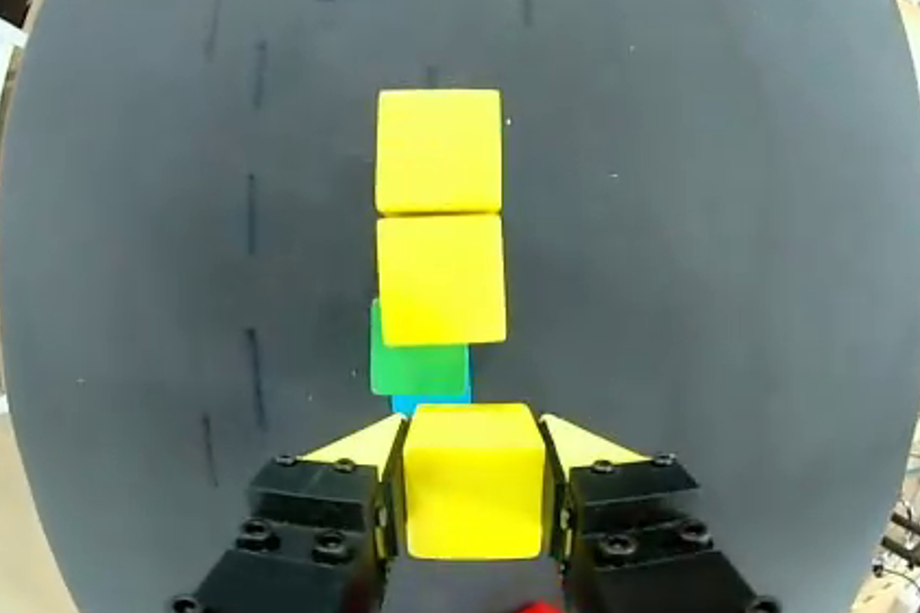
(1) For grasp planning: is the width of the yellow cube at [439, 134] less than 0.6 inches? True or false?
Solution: False.
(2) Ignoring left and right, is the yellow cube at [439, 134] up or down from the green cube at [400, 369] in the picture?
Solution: Up.
